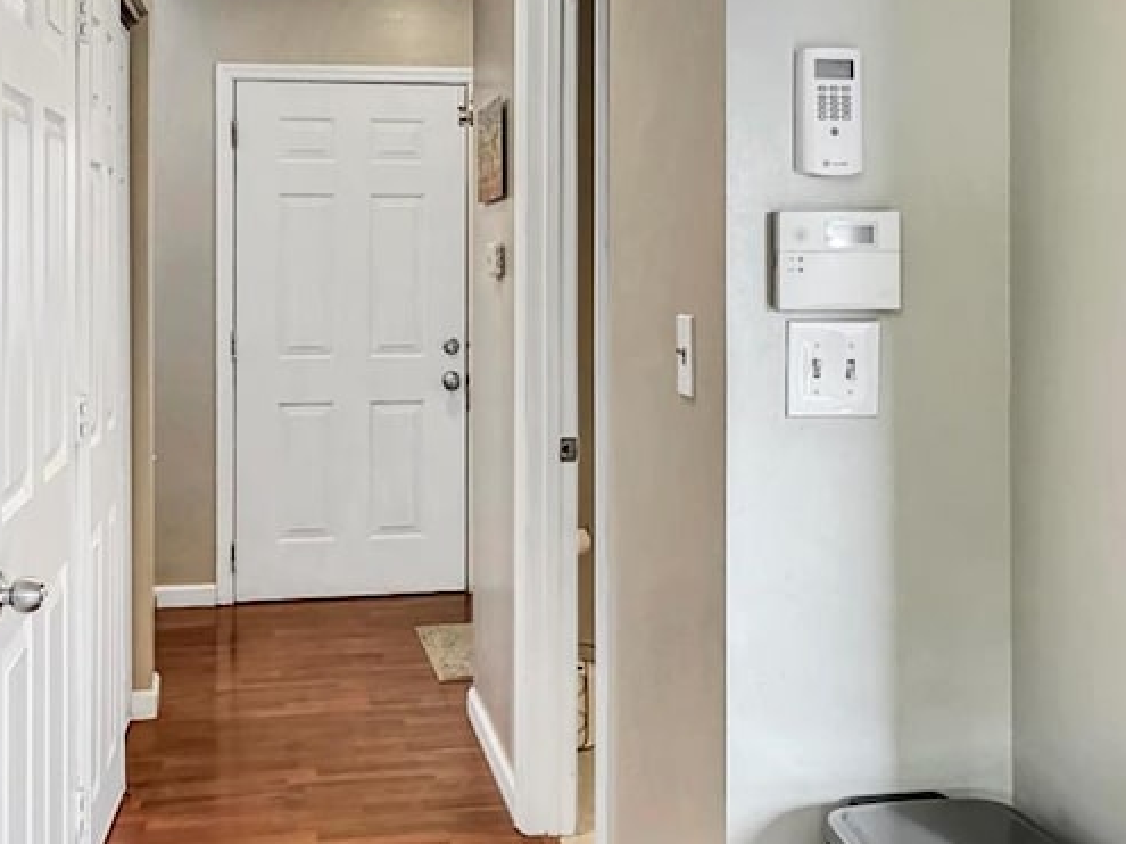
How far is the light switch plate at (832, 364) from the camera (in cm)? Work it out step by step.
Opposite edges: (832, 321), (832, 419)
Physical size ≈ 11.8 cm
Apparent size = 419 - 321 = 98 px
Focal length ≈ 1430 px
Distance = focal length · physical size / apparent size = 1430 · 11.8 / 98 = 172.2 cm
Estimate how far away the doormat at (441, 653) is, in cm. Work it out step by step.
Opposite edges: (444, 622), (444, 683)
Physical size ≈ 22.6 cm
Apparent size = 683 - 622 = 61 px
Distance = focal length · physical size / apparent size = 1430 · 22.6 / 61 = 529.8 cm
